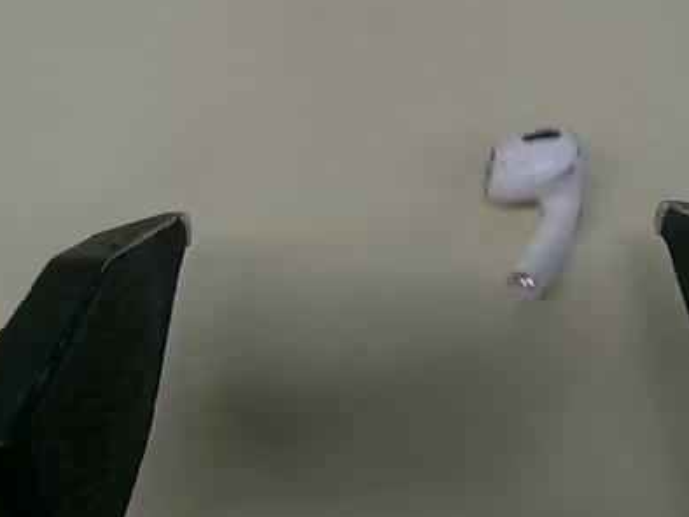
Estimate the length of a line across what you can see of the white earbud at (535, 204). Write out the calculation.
Actual span ≈ 2.9 cm
Edges: (535, 128), (535, 297)
Apparent span = 297 - 128 = 169 px
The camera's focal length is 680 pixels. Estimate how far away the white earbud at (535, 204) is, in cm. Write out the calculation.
Depth = focal length * actual span / apparent span = 680 * 2.9 / 169 = 11.7 cm
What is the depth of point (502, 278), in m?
0.112
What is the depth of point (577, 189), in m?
0.115
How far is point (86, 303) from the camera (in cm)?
6.7
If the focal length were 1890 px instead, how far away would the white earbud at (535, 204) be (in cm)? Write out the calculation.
Depth = focal length * actual span / apparent span = 1890 * 2.9 / 169 = 32.4 cm
